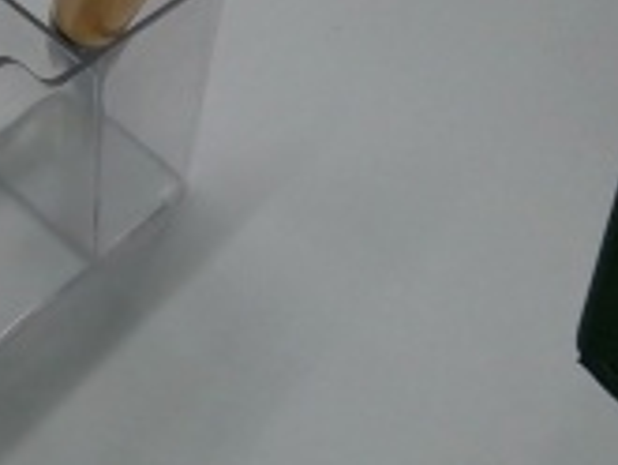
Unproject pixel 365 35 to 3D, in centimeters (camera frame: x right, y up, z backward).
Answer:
(1.8, 7.0, -30.4)

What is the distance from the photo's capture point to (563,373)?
24.5cm

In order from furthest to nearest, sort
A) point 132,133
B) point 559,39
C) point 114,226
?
point 559,39 → point 114,226 → point 132,133

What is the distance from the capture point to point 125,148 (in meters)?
0.197

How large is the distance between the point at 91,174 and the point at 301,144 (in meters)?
0.096

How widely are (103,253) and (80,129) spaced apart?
0.218 feet

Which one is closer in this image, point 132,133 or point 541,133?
point 132,133

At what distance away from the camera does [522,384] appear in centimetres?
24.0

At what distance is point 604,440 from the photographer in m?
0.236

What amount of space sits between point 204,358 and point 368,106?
0.363 feet

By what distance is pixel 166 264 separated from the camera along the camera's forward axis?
0.235 meters

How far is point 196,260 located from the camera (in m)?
0.238

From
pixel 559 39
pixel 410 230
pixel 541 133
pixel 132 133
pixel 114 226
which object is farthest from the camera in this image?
pixel 559 39

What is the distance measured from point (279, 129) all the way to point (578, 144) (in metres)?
0.100

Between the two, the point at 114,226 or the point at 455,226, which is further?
the point at 455,226

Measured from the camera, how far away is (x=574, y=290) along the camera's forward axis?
261 mm

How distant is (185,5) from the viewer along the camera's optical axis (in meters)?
0.175

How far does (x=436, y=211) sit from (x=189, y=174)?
78 millimetres

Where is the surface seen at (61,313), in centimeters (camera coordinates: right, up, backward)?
(-6.9, -2.2, -21.9)

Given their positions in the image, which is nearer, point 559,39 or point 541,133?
point 541,133

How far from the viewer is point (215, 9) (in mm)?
188

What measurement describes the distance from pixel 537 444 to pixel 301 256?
3.18 inches

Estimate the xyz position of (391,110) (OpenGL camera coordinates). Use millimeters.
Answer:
(26, 41, -286)
